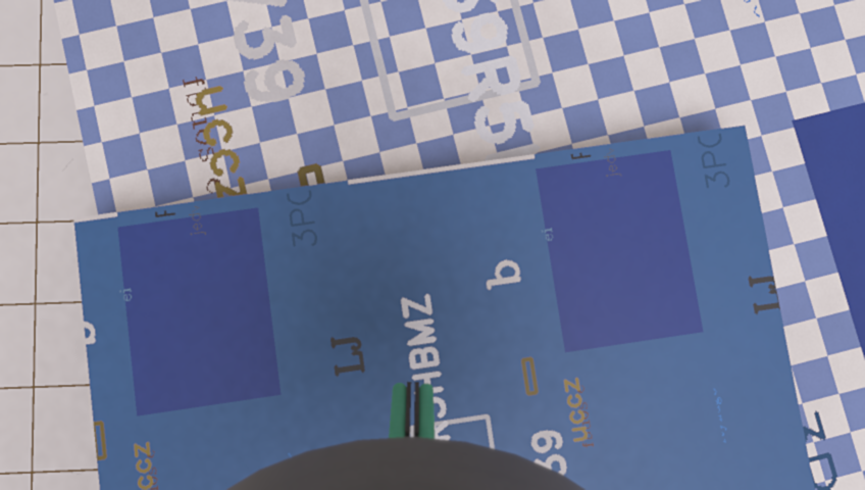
How far would my fingertips travel in a straight line to get to the spot at x=864, y=227?
a: 0.20 meters
b: 0.33 meters
a

How far laterally do the gripper fingers have to travel to be aligned with the spot at x=649, y=370?
a: 0.08 meters to the left
b: 0.08 meters to the right
b

Which side of the fingers is the spot at x=297, y=297 on, and how far over?
a: 0.04 meters to the left
b: 0.04 meters to the right
a

Required end-effector translation to the book? A rough figure will do.
0.02 meters to the right, 0.00 meters up, 0.07 meters forward

